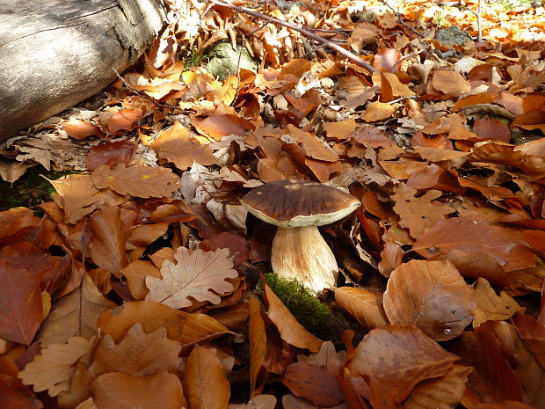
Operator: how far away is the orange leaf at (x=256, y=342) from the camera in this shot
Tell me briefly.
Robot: About 26.7 centimetres from the camera.
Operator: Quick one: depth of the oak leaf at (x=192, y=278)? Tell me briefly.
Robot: About 31.6 centimetres.
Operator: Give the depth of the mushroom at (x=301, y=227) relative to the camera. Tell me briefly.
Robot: Roughly 36.3 centimetres from the viewpoint.
